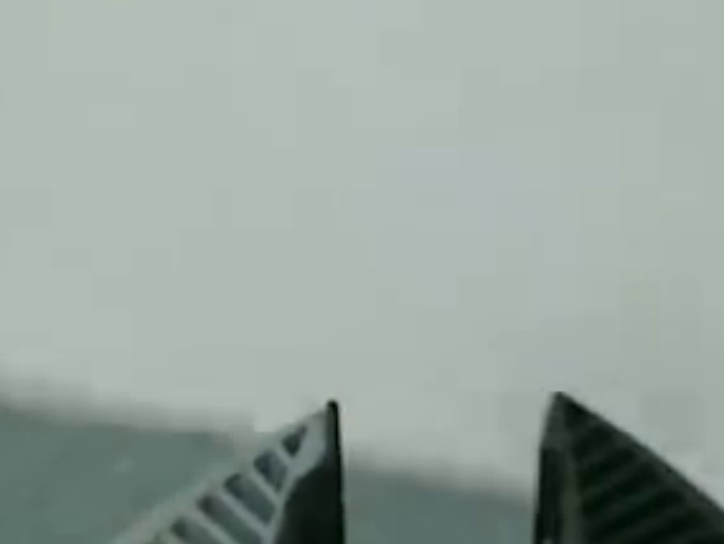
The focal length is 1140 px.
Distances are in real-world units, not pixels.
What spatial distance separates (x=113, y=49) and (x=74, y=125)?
1.69 inches

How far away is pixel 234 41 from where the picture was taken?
479 millimetres

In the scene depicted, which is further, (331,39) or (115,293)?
(115,293)

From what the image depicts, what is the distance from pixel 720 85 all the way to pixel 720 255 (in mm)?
80

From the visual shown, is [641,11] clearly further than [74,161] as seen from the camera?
No

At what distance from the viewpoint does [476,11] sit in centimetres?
45.2

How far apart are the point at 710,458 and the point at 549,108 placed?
20.0 cm

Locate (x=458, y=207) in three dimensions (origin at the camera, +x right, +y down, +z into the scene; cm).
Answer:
(4.2, -2.8, 50.1)

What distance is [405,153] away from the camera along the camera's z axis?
49.2 cm

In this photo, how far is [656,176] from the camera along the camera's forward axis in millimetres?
475

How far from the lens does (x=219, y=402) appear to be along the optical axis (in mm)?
564

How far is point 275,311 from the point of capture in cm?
54.8

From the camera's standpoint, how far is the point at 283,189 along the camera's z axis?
1.681ft

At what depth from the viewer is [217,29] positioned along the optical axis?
478 millimetres

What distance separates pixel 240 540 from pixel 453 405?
0.463 metres

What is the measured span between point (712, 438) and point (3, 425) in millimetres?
327

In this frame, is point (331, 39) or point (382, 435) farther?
point (382, 435)

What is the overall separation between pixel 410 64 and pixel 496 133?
0.047 m

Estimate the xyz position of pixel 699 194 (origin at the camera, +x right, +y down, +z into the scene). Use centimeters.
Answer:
(14.3, -3.3, 47.6)

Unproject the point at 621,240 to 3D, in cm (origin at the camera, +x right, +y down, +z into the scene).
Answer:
(11.3, -1.4, 49.5)

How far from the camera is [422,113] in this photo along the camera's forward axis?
18.92 inches
